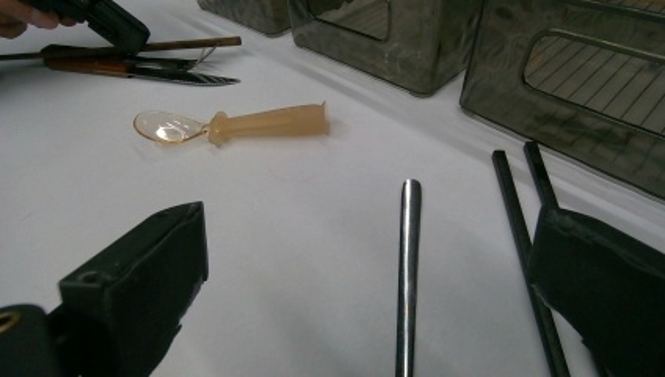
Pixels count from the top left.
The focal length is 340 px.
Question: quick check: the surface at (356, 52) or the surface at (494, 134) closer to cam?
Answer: the surface at (494, 134)

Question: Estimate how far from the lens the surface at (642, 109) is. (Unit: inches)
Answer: 8.1 inches

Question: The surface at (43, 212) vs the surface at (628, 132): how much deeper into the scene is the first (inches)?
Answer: 1.7 inches

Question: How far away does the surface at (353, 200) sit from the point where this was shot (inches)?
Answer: 7.2 inches

